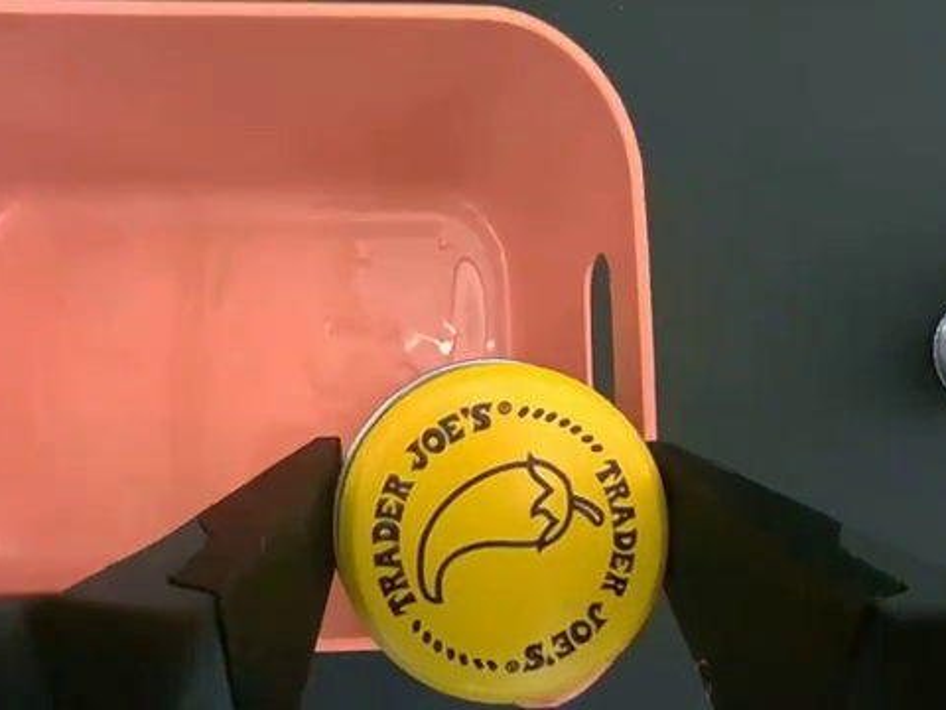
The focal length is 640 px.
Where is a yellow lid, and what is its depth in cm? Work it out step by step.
Position in the image: (501, 503)
Opposite edges: (337, 524), (662, 538)
Span in pixels = √((662 - 337)² + (538 - 524)²) = 325 px
True span ≈ 4.6 cm
Depth = focal length × true span / span in pixels = 640 × 4.6 / 325 = 9.1 cm
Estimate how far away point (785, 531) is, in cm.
7.2
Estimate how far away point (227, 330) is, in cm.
20.2
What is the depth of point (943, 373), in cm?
21.3
